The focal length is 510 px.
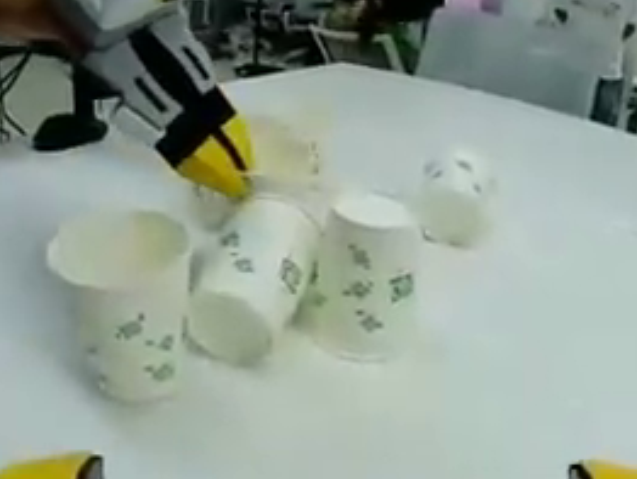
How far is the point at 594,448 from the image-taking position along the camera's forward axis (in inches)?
8.44

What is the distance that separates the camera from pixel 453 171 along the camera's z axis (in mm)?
424

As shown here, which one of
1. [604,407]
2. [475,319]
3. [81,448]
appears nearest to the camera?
[81,448]

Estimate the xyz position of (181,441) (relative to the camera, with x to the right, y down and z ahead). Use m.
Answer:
(-0.062, 0.092, 0.212)

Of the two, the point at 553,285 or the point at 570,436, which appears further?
the point at 553,285

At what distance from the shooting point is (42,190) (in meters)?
0.457

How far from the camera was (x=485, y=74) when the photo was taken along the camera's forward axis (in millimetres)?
1156

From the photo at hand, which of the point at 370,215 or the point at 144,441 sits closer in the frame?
the point at 144,441

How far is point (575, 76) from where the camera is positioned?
1036mm

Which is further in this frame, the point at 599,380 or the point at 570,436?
the point at 599,380

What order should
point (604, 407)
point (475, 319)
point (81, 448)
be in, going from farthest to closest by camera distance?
point (475, 319) → point (604, 407) → point (81, 448)

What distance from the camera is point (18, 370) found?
0.758 feet

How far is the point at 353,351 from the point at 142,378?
0.111m

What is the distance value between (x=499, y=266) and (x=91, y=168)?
0.438m

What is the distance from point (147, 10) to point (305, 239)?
0.518 ft

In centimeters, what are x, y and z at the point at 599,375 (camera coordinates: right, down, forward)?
(16.0, 8.1, 25.6)

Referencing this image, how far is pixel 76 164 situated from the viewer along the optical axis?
537 mm

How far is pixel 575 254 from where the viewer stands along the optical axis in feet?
1.194

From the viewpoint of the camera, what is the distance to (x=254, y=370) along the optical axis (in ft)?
0.832

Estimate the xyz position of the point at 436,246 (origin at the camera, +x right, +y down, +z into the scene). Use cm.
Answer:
(8.4, 0.6, 36.1)

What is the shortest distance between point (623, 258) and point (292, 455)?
30.9 centimetres

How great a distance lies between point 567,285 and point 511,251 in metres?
0.052

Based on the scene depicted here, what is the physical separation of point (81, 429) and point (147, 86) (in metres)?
0.187
